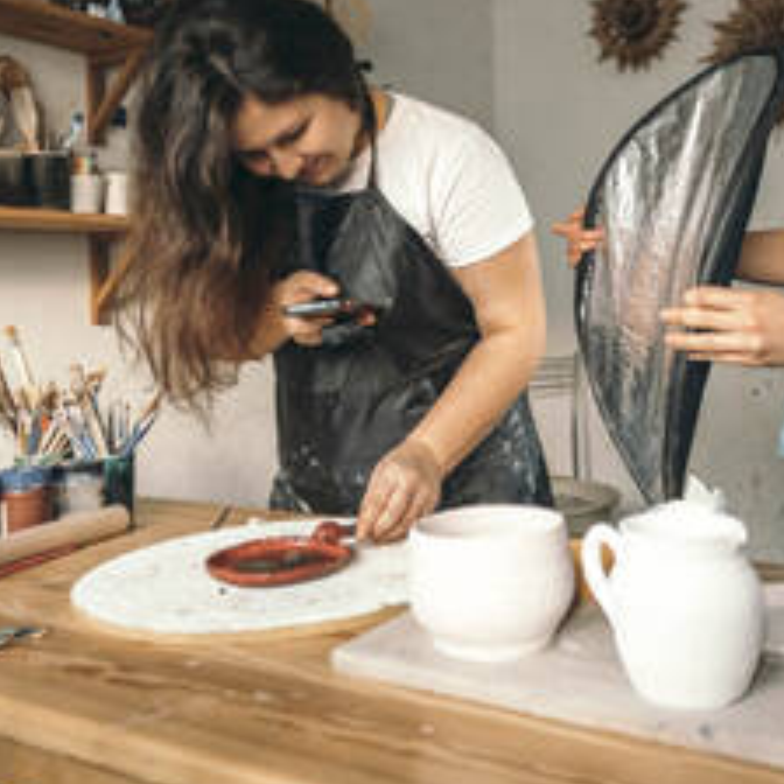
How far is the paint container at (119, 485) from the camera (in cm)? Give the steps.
Edge pixels: (127, 453), (127, 510)
True size ≈ 8.1 cm
Apparent size = 510 - 453 = 57 px
Focal length ≈ 930 px
Depth = focal length · true size / apparent size = 930 · 8.1 / 57 = 132.2 cm
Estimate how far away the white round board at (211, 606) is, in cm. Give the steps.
Edge pixels: (69, 592), (407, 564)
True size ≈ 31.4 cm
Apparent size = √((407 - 69)² + (592 - 564)²) = 339 px
Depth = focal length · true size / apparent size = 930 · 31.4 / 339 = 86.1 cm
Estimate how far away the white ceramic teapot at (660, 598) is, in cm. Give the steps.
Edge pixels: (646, 509), (724, 708)
True size ≈ 13.2 cm
Apparent size = √((724 - 646)² + (708 - 509)²) = 214 px
Depth = focal length · true size / apparent size = 930 · 13.2 / 214 = 57.4 cm
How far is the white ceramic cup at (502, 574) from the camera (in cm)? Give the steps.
Edge pixels: (407, 583), (576, 583)
True size ≈ 12.0 cm
Apparent size = 576 - 407 = 169 px
Depth = focal length · true size / apparent size = 930 · 12.0 / 169 = 66.0 cm
